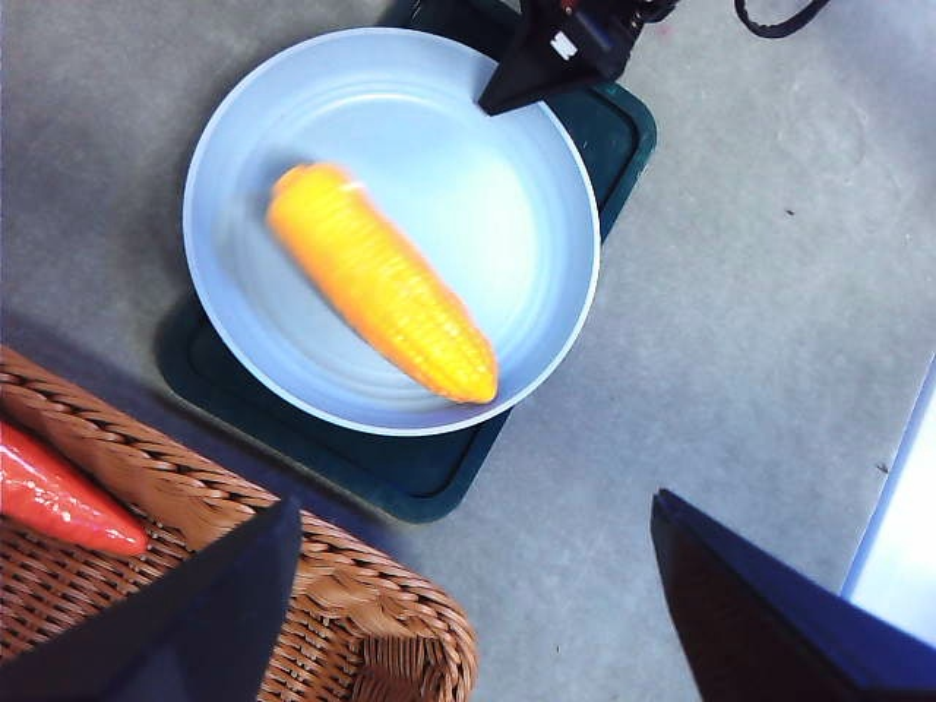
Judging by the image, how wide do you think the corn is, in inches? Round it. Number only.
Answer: 2
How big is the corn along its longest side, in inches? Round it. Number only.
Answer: 6
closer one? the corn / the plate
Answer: corn
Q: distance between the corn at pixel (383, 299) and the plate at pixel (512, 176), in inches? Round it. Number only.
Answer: 4
